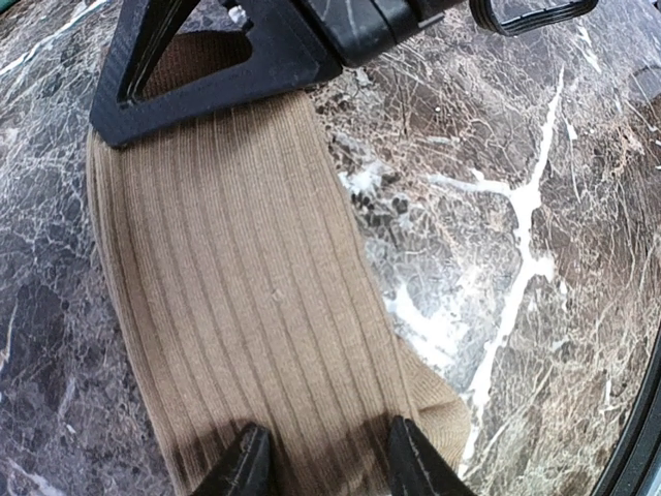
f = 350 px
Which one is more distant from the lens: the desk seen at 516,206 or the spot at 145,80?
desk seen at 516,206
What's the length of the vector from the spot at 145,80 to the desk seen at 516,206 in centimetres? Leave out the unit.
14
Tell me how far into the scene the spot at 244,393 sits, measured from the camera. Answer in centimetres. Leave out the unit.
10
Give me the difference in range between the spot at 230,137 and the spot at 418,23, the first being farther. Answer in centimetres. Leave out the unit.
4
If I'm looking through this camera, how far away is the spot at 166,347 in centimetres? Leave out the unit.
10
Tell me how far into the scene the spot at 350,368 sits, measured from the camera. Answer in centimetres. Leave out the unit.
10
